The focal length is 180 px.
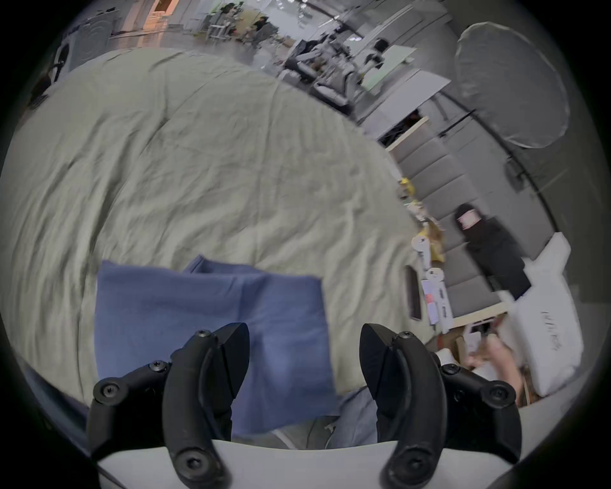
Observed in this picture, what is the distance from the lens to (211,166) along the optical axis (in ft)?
0.784

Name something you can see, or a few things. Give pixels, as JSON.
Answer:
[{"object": "blue shirt", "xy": [212, 317]}]

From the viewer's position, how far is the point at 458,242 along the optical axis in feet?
2.142

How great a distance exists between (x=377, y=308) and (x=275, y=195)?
0.302 m

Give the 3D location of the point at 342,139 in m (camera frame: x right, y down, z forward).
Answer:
(0.145, -0.421, 0.633)

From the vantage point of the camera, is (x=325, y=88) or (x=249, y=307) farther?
(x=325, y=88)

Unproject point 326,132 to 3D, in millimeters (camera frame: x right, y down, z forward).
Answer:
(76, -408, 572)

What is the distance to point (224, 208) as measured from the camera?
22.9 cm

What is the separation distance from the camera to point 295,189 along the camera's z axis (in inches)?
13.14

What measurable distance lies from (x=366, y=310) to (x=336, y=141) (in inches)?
22.16

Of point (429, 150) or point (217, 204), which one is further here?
point (429, 150)

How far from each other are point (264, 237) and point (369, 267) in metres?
0.247

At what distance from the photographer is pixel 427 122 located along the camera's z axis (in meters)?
0.834

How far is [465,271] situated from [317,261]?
30.24 inches

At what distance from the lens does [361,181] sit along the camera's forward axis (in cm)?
54.2

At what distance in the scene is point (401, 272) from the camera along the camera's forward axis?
0.478 metres

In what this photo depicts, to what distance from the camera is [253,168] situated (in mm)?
289

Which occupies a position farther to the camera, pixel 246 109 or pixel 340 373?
pixel 246 109
